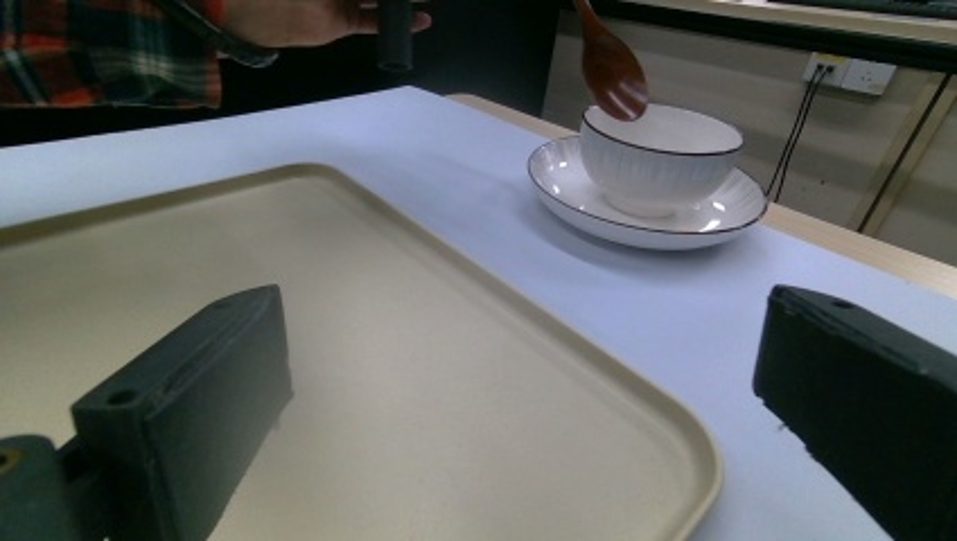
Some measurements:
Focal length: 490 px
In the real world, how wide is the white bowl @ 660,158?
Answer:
10 centimeters
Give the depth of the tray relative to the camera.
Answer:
21 centimeters
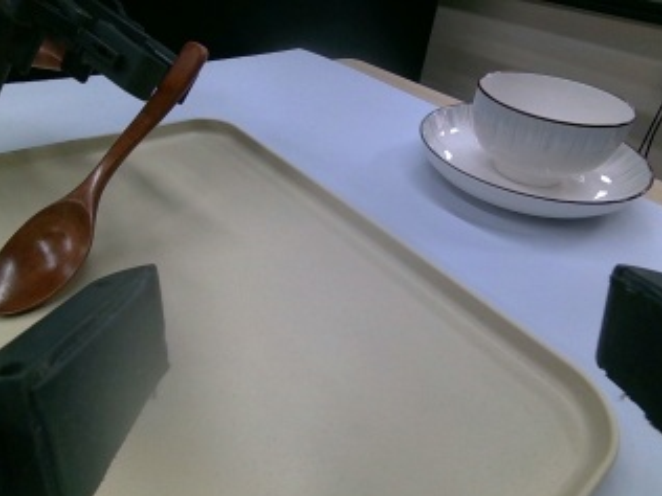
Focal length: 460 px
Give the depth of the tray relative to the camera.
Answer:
20 centimeters
